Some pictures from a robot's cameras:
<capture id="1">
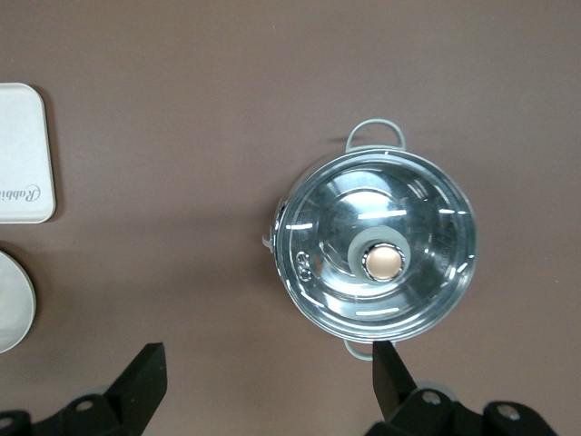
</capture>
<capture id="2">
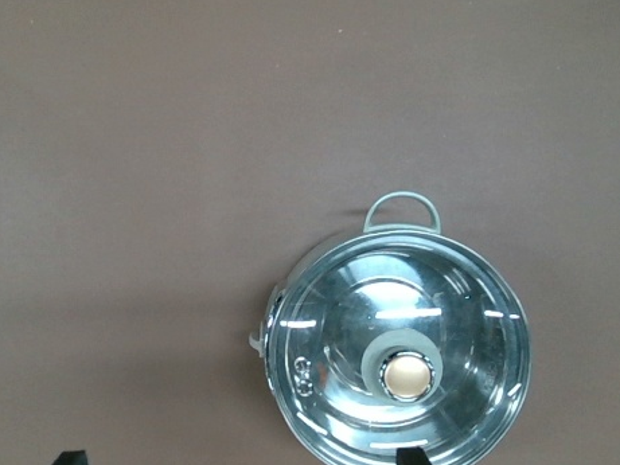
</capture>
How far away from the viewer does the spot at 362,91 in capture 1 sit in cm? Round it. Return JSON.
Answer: {"result_cm": 52}
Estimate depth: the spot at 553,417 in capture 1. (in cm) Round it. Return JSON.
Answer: {"result_cm": 58}
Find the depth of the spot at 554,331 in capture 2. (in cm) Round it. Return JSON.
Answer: {"result_cm": 61}
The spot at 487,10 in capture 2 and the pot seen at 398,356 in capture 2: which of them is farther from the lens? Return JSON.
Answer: {"result": "spot at 487,10 in capture 2"}
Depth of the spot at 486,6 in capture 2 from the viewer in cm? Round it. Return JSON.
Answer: {"result_cm": 61}
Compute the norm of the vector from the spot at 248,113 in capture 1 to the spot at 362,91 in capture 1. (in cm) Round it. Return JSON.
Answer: {"result_cm": 17}
